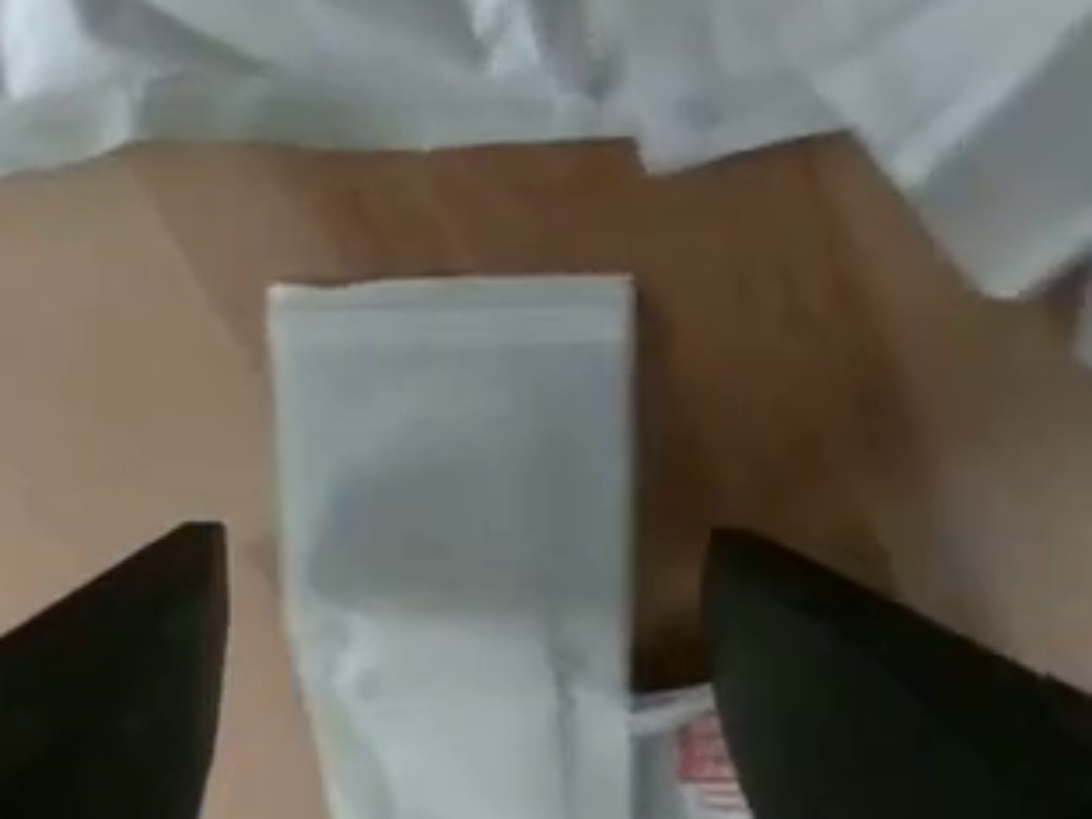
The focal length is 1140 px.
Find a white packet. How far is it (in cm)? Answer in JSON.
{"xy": [449, 376], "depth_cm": 11.2}
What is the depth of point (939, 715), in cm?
7.0
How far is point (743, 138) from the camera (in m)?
0.10
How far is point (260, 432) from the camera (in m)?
0.12
